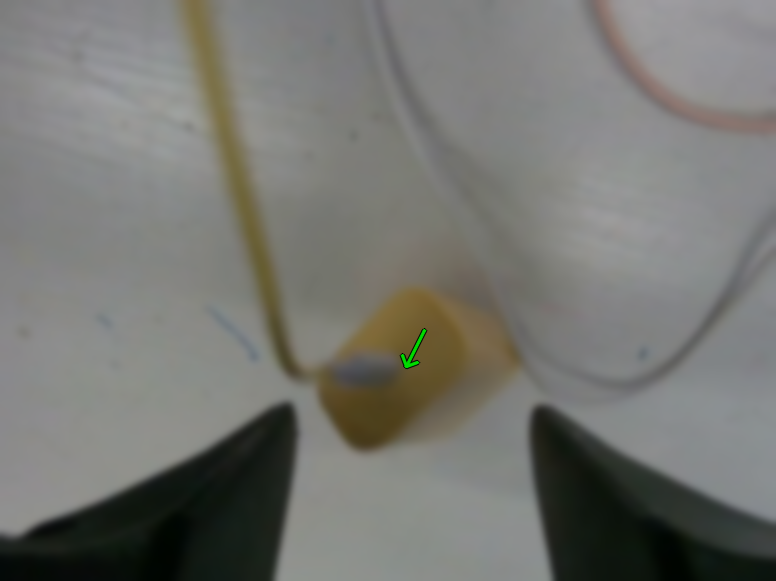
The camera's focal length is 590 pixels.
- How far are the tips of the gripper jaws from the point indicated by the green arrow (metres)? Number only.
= 0.019
